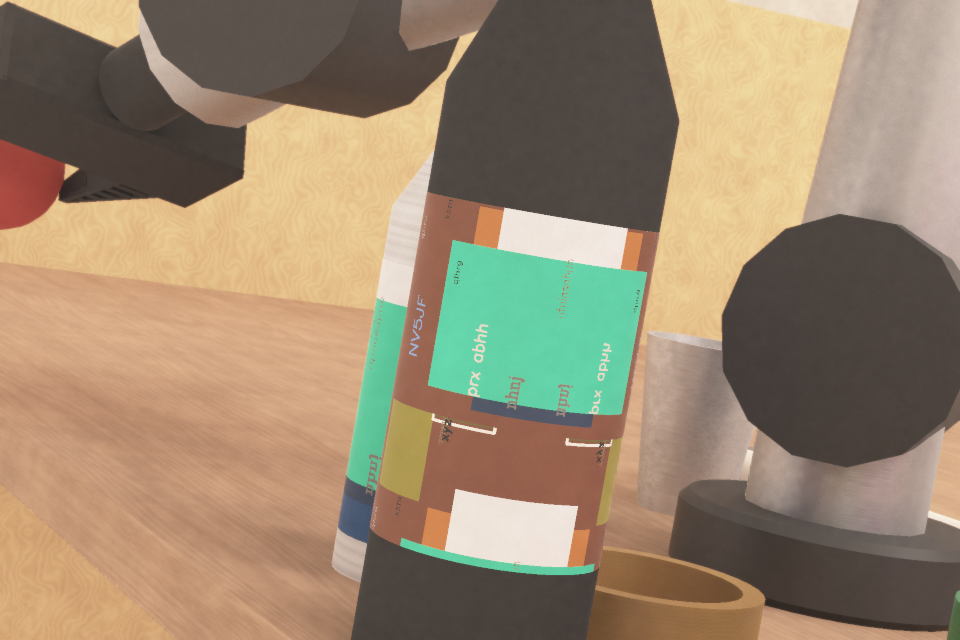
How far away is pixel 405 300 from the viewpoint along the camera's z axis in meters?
0.749

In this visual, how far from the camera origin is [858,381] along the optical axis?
83.8 centimetres

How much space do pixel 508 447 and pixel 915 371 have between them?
0.270 meters

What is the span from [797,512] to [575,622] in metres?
0.247

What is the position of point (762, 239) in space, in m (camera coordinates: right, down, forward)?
(0.300, -0.086, 2.151)

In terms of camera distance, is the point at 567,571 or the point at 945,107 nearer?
the point at 567,571

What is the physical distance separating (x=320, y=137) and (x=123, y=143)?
934 millimetres

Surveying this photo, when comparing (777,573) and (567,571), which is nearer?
(567,571)

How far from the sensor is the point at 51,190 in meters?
1.047

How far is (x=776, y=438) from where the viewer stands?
85.1 centimetres

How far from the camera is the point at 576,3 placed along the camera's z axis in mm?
622

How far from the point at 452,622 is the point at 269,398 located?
59.9cm

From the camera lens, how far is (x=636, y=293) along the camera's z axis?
635 mm

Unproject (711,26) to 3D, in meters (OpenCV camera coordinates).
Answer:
(0.238, -0.302, 2.082)

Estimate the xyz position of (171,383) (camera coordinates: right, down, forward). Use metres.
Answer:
(-0.183, 0.038, 1.202)

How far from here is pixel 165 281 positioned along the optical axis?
1.853 meters

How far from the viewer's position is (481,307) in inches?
24.40

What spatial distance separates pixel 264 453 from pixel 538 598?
0.402m

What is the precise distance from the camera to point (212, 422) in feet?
3.544

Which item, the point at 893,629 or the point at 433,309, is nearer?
the point at 433,309

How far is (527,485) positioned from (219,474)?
336 mm
